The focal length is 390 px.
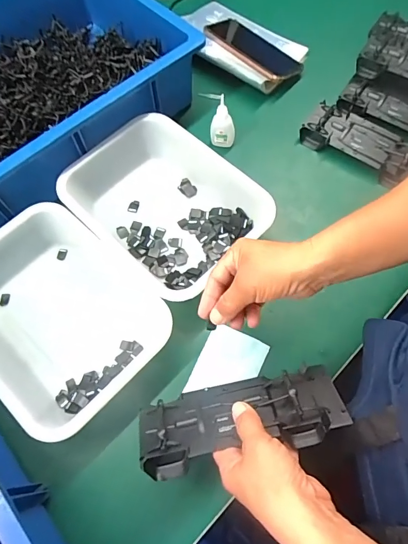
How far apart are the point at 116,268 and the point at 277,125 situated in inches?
13.22

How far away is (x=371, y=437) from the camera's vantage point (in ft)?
1.10

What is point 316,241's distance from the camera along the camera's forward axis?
13.46 inches

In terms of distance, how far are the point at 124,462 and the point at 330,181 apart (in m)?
0.46

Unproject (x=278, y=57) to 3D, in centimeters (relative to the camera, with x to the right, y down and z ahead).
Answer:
(12.5, -36.3, 65.8)

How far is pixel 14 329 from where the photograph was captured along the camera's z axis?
49.3cm

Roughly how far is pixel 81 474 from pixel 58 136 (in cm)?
39.2

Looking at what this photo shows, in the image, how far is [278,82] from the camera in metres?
0.61

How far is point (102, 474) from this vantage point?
424 mm

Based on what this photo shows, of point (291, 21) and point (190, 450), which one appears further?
point (291, 21)

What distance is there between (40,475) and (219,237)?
0.35 meters

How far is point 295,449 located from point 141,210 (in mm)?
361

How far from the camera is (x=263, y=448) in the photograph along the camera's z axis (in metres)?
0.31

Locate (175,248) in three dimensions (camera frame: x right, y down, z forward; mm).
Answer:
(-39, -32, 525)

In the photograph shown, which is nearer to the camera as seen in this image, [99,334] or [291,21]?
[99,334]

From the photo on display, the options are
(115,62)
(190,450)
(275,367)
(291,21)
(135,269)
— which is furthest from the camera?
(291,21)

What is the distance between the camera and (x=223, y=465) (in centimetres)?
33.5

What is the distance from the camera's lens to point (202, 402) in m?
0.39

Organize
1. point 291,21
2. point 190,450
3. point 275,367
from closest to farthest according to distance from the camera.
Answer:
1. point 190,450
2. point 275,367
3. point 291,21

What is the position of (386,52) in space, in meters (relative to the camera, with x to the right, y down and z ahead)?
(0.273, -0.327, 0.582)

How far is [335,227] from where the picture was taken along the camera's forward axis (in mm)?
342

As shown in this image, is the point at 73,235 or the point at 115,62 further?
the point at 115,62

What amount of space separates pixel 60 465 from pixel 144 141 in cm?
42.9
